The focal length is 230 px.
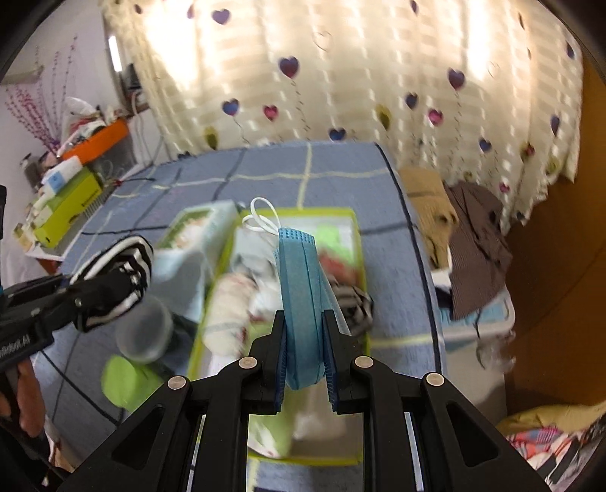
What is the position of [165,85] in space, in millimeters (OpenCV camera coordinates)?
(-386, -487, 438)

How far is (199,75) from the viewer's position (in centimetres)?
42.5

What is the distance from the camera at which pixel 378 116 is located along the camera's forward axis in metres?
0.523

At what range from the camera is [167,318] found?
0.187 metres

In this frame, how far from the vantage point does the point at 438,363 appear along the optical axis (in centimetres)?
17.8

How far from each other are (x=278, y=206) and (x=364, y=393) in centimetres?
33.1

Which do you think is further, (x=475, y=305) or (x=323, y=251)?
(x=475, y=305)

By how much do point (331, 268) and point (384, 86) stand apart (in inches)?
20.42

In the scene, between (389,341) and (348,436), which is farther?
(389,341)

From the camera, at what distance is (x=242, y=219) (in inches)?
12.33

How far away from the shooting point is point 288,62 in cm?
44.1

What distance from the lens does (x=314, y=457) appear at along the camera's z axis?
0.462 ft

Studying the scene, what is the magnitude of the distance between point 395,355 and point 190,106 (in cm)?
71.7

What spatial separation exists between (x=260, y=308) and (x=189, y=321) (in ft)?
0.295

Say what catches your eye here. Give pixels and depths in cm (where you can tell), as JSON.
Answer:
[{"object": "yellow-green box", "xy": [68, 204]}, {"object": "blue checked blanket", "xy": [265, 178], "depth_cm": 43.5}, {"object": "blue face mask", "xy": [303, 295], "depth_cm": 11.1}]

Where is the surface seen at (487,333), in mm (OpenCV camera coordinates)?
(540, 222, 492)

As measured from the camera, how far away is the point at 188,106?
0.498 meters

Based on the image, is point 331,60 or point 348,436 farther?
point 331,60
